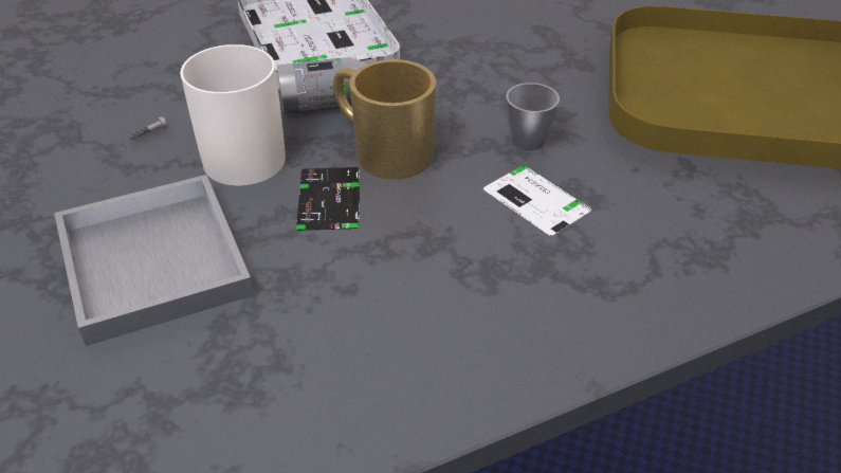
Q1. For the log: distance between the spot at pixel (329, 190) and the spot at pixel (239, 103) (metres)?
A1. roughly 0.112 m

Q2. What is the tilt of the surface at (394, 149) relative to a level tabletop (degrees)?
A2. roughly 88 deg

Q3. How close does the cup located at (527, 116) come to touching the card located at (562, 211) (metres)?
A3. roughly 0.024 m

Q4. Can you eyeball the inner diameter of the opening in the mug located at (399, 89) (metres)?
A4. roughly 0.068 m

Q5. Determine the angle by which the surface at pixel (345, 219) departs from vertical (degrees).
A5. roughly 90 deg

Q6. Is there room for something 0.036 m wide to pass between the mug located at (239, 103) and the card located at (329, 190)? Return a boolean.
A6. false

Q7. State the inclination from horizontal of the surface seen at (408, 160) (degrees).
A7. roughly 87 deg

